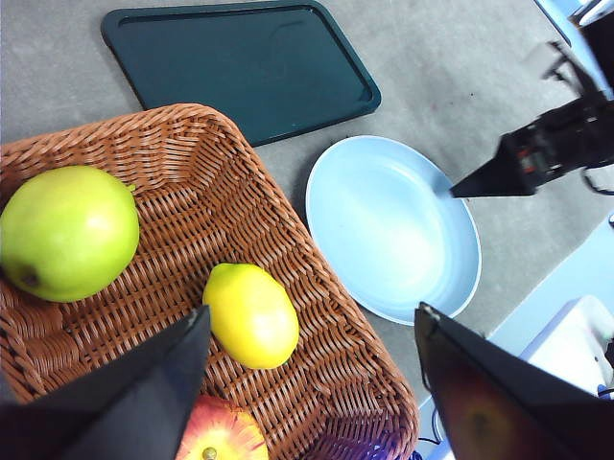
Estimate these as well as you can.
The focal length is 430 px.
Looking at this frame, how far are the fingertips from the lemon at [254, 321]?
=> Something like 15.3 cm.
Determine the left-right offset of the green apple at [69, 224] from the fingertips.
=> That's 13.3 cm left.
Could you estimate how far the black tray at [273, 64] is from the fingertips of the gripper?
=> Around 39.7 cm, I'd say.
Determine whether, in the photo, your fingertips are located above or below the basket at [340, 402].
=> In the photo, the fingertips are above the basket at [340, 402].
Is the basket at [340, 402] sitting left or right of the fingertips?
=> Right.
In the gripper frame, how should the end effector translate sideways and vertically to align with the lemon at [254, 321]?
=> It's 3.8 cm left and 8.0 cm down.
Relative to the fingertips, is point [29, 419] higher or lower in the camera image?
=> Point [29, 419] is lower in the camera image.
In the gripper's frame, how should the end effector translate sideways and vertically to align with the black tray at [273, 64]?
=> Go 4.3 cm left and 7.5 cm up.
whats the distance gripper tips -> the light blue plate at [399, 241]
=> Distance is 32.7 cm.
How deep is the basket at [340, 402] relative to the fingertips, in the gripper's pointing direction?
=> About 14.4 cm, forward only.
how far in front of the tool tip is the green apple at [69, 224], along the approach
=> About 10.9 cm, forward only.
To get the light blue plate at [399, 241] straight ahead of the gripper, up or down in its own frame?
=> Shift down.
